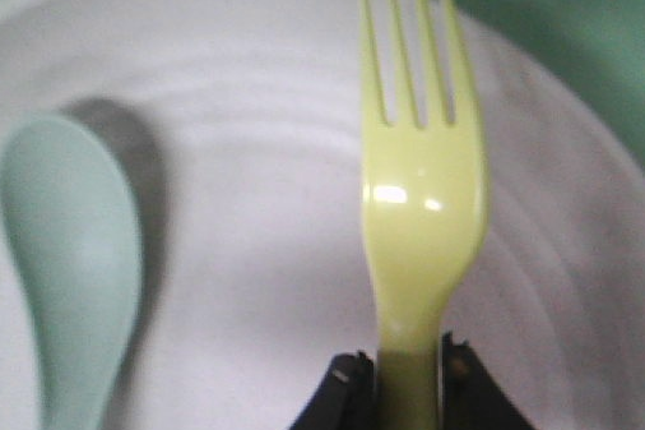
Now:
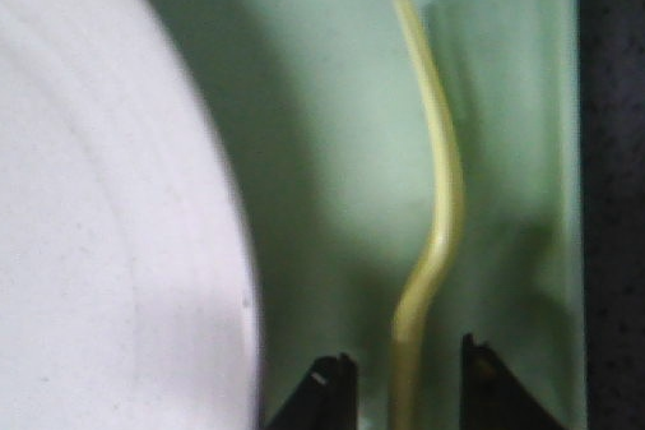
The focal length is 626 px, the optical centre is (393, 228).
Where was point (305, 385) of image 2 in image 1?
on the gripper
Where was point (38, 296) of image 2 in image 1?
out of view
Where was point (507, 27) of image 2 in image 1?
out of view
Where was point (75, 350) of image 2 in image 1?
out of view
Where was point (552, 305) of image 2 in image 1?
out of view
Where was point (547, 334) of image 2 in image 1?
out of view
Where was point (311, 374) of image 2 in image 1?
on the gripper
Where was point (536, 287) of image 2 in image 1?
out of view
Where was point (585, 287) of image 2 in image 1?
out of view
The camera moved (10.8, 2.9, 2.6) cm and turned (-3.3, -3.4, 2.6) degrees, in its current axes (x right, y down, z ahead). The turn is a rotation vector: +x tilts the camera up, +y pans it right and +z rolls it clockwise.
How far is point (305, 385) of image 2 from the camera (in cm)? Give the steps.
Match in image 1: it moves with the camera, so can't triangulate
Depth by eye ≈ 9.9 cm
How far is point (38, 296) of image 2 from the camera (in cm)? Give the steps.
Match in image 1: out of view, so can't triangulate
Depth by eye ≈ 14.4 cm
